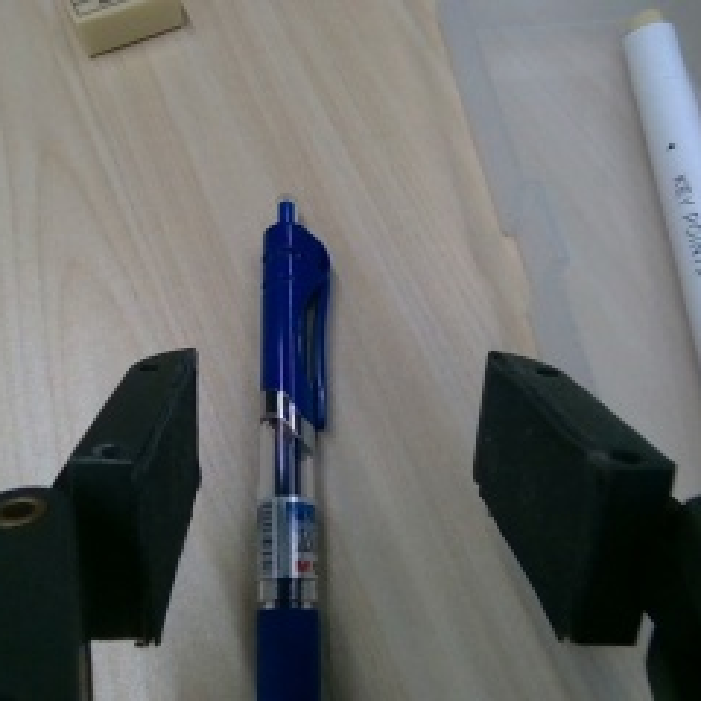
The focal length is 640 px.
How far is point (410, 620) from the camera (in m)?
0.123
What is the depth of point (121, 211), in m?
0.169
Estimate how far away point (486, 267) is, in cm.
15.7
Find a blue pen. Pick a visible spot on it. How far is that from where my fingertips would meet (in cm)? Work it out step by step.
Where the fingertips would meet: pixel (326, 387), depth ≈ 11.2 cm
Blue pen: pixel (296, 255), depth ≈ 14.8 cm
Ahead = object depth - fingertip depth = 14.8 - 11.2 = 3.6 cm
Right of the fingertips ≈ -0.4 cm
Down from the fingertips ≈ -2.9 cm
Straight-line distance = sqrt(ahead^2 + right^2 + down^2) = sqrt(3.6^2 + (-0.4)^2 + (-2.9)^2) = 4.6 cm
